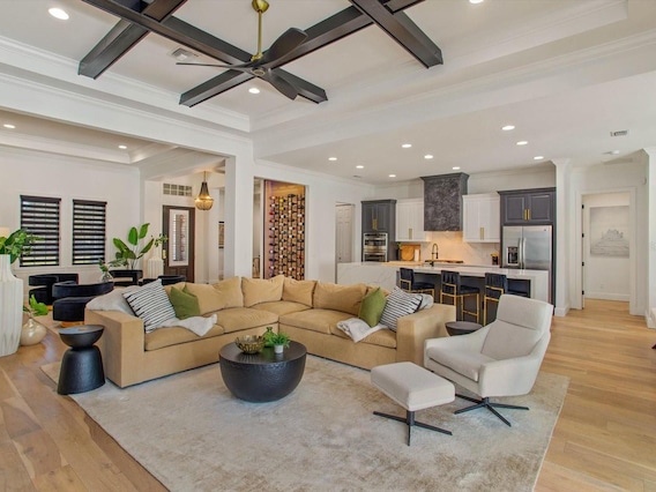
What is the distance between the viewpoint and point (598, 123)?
16.0 ft

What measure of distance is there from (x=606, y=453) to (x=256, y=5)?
4.18m

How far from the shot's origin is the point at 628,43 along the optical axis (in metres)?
3.32

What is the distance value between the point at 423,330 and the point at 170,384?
2.53 meters

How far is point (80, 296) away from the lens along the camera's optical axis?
19.0 feet

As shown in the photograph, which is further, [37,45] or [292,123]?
[292,123]

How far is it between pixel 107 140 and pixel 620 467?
8.44 m

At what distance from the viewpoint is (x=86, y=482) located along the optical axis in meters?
2.19

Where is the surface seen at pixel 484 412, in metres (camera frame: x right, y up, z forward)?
(1.28, -1.36, 3.13)

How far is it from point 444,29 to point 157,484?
408cm

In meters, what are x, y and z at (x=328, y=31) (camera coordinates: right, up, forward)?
(0.00, 1.81, 3.23)

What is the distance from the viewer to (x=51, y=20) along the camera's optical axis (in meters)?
3.36

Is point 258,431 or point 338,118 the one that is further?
point 338,118

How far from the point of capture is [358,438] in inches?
107

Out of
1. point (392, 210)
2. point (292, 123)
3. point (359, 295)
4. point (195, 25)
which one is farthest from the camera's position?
point (392, 210)

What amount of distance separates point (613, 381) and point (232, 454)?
378cm

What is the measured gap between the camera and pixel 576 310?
7.74 meters

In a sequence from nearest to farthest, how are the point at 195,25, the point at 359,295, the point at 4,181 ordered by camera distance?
the point at 195,25, the point at 359,295, the point at 4,181

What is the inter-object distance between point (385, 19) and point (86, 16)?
2.59m

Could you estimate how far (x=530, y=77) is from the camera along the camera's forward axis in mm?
3906

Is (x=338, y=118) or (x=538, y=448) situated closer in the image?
(x=538, y=448)

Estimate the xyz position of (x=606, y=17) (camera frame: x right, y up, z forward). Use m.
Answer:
(2.21, 1.81, 3.05)

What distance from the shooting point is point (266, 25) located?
3425 millimetres
